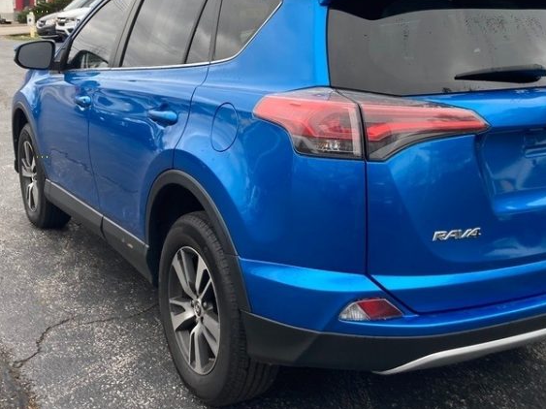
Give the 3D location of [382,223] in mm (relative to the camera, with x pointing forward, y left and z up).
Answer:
(2297, -348, -59)

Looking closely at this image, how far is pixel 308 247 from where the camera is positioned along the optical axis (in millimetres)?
2371

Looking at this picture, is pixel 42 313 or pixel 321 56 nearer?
pixel 321 56

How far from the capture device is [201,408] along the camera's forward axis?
304 cm

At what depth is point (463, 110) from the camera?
2.35m

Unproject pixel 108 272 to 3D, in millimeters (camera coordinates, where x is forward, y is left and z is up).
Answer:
(4529, 1004, -414)

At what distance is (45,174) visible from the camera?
4.87 metres

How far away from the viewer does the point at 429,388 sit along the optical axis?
10.4 ft

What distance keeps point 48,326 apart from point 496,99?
2.53 metres

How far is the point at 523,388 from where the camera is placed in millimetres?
3183

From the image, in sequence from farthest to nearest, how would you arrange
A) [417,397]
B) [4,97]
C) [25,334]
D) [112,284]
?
[4,97], [112,284], [25,334], [417,397]

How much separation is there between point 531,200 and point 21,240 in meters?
3.73

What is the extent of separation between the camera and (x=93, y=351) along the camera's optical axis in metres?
3.53

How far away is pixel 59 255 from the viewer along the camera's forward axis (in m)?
4.83

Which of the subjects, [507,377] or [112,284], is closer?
[507,377]

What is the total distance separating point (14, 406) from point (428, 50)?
2.17 metres

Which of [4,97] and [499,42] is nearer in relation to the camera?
[499,42]

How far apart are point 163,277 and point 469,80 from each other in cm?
156

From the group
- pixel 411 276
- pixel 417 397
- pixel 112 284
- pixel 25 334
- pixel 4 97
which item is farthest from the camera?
pixel 4 97

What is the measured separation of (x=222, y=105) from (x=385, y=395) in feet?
4.68

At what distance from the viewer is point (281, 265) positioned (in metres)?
2.44

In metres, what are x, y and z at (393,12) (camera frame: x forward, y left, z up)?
(2.55, -0.43, 0.69)

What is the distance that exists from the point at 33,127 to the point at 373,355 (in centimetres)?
336
